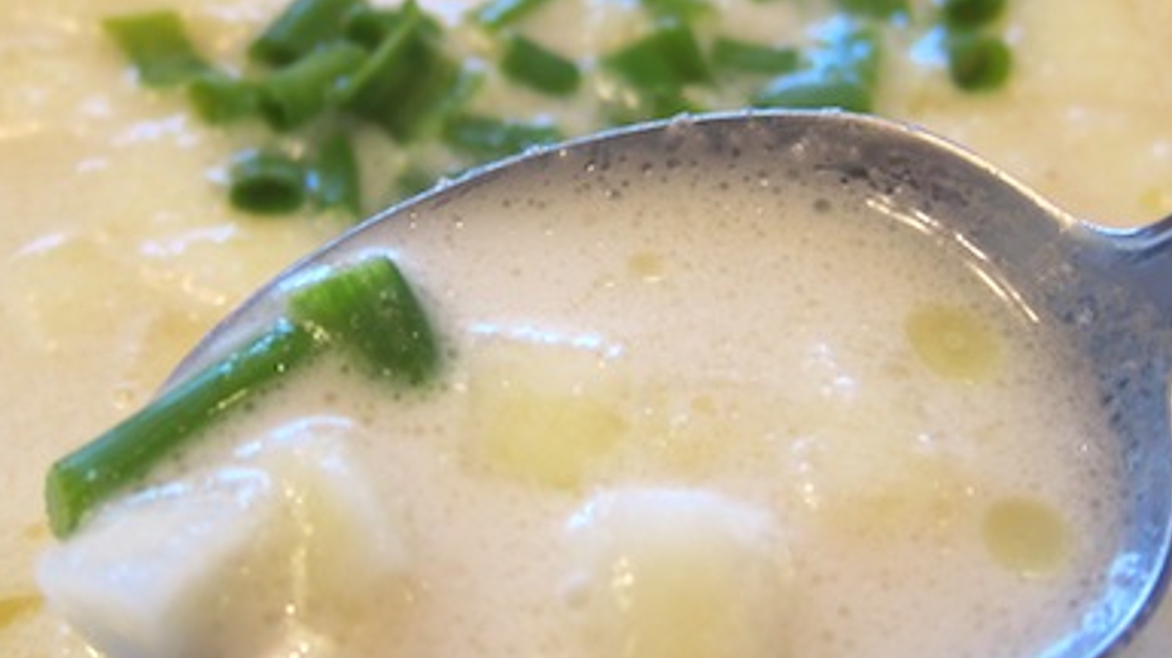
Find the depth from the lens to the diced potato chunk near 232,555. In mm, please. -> 161 mm.
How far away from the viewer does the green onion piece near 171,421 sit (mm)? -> 168 mm.
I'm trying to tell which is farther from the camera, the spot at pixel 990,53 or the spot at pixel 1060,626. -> The spot at pixel 990,53.
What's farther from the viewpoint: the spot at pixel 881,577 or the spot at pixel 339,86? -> The spot at pixel 339,86.
